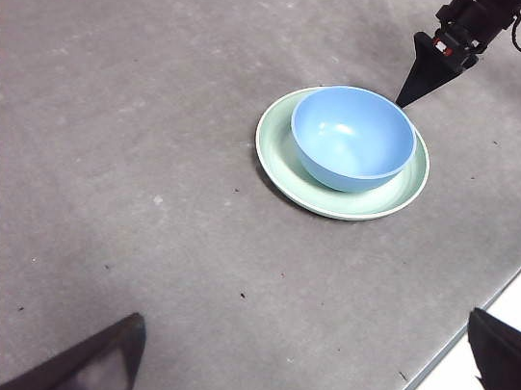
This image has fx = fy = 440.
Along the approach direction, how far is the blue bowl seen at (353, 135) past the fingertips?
roughly 42.4 cm

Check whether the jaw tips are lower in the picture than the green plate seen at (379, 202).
yes

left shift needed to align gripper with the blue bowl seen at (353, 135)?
no

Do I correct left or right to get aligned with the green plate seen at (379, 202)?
right

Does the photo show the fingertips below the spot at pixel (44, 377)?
no

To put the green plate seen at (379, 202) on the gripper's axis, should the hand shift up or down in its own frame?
down

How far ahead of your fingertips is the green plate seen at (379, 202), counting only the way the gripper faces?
roughly 35.5 cm

